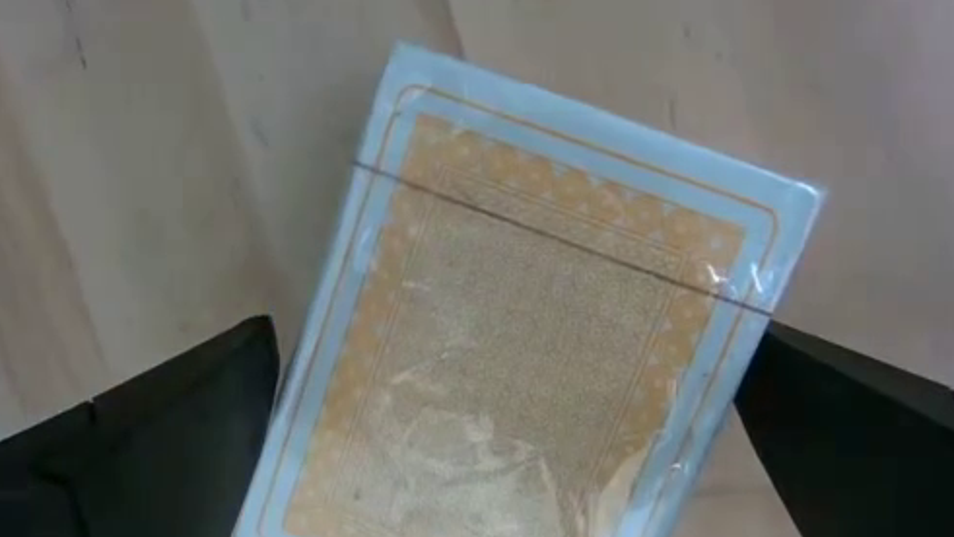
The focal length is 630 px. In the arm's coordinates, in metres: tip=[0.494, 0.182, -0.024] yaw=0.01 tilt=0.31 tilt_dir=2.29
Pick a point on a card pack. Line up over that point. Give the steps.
Card pack: at (519, 364)
Going straight down, the gripper lands at: (520, 348)
Gap right in the image ≈ 0.002 m
Gap up in the image ≈ 0.005 m, after correcting for the viewing angle (in raw pixels, the point is below the landing spot)
Image right, in the arm's axes = (cos(yaw), sin(yaw)) = (cos(0.01), sin(0.01)) = (1.000, 0.010)
Image up, in the arm's axes = (-sin(yaw), cos(yaw)) = (-0.010, 1.000)
Move = gap right × image right + gap up × image up = 0.002 × (1.000, 0.010) + 0.005 × (-0.010, 1.000) = (0.002, 0.005) m
New position = tip + move = (0.494, 0.182) + (0.002, 0.005) = (0.496, 0.187) m
Distance to move = √(0.002² + 0.005²) = 0.005 m
Lined up to begin with (within 0.02 m)? 0.005 < 0.02, so yes
